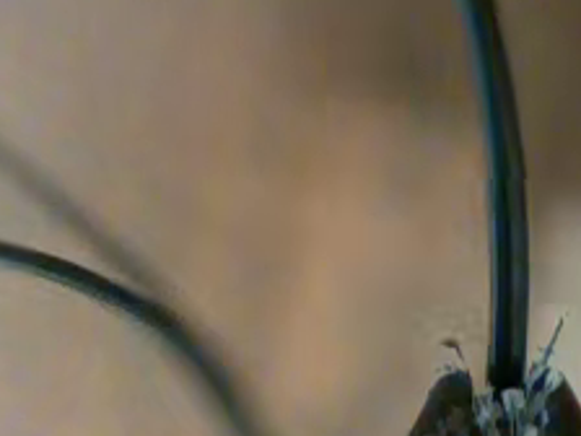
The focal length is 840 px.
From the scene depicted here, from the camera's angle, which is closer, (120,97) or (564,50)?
(564,50)

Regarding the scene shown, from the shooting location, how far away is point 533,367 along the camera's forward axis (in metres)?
0.138

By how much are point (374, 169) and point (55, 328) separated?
90 millimetres

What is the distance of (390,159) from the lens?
0.144 meters

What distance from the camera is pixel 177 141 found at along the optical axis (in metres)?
0.169

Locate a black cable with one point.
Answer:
[486,50]

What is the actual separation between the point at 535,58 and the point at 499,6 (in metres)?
0.010

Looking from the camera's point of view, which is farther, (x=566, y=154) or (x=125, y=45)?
(x=125, y=45)

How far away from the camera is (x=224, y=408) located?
7.07 inches

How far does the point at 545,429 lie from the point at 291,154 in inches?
3.46

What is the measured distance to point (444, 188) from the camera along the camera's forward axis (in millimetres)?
140

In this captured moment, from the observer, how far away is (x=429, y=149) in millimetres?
140

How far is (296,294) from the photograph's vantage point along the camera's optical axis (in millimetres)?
162

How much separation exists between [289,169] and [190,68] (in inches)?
1.07

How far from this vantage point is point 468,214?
138 millimetres

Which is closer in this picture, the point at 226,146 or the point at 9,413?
the point at 226,146

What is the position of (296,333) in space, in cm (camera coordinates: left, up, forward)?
(-0.2, -2.1, 16.5)

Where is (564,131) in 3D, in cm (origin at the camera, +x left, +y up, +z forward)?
(-4.2, 1.3, 12.5)
